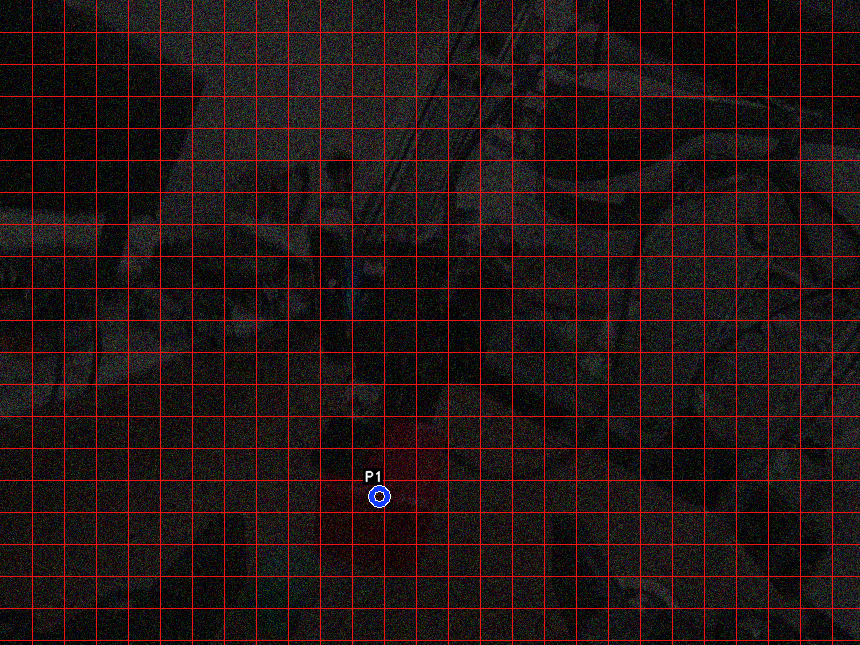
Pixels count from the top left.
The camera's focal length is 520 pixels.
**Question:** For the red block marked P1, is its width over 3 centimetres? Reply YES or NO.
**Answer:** YES

